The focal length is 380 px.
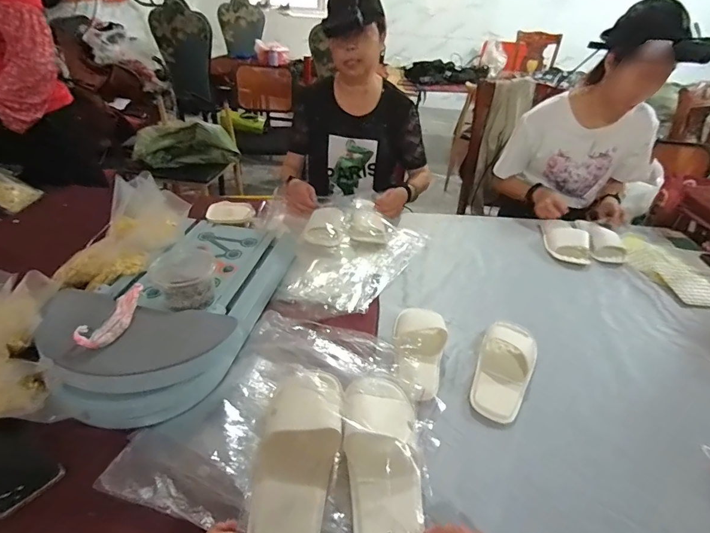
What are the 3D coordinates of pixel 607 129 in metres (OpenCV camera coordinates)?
(0.718, -0.388, 1.130)

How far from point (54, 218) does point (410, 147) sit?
1042 millimetres

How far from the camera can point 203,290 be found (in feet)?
2.212

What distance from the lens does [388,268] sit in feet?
3.041

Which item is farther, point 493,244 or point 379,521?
point 493,244

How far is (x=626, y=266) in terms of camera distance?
96.3 centimetres

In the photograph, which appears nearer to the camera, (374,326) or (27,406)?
(27,406)

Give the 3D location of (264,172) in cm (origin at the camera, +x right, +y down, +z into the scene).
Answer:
(-64.1, -66.0, 274.9)

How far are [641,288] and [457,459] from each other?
658 mm

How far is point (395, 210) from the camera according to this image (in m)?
1.114

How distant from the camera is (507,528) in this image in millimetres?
500

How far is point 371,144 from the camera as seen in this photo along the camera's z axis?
4.021 ft

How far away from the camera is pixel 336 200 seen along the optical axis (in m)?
1.142

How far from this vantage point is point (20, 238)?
97.6 centimetres

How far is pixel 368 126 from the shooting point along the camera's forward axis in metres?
1.233

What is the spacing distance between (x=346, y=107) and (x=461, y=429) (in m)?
0.973

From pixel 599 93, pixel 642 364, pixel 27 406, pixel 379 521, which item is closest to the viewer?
pixel 379 521

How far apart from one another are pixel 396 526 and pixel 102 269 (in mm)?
707

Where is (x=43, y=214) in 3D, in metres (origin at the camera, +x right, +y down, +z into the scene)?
(-0.842, -0.140, 1.029)

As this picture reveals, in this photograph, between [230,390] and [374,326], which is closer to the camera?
[230,390]

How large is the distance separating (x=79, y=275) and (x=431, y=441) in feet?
2.418

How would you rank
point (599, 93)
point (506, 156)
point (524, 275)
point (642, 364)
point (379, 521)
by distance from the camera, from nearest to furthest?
point (379, 521) → point (642, 364) → point (524, 275) → point (599, 93) → point (506, 156)

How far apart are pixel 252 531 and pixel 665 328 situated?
0.856 metres
